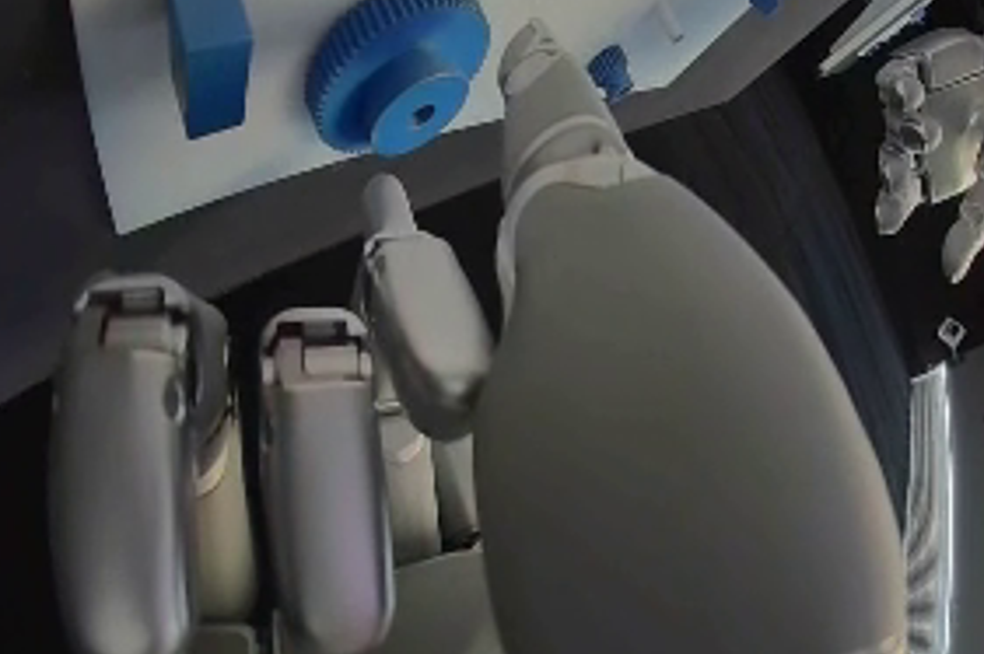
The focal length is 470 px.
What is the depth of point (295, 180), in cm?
17.9
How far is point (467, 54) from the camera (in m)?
0.14
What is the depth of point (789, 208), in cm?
149.5
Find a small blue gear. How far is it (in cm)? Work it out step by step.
Location: (393, 71)
Endpoints: (345, 14), (449, 118)
Size in pixels = √((449 - 345)² + (118 - 14)²) = 147 px
True size ≈ 4.2 cm
Distance = focal length · true size / size in pixels = 470 · 4.2 / 147 = 13.4 cm
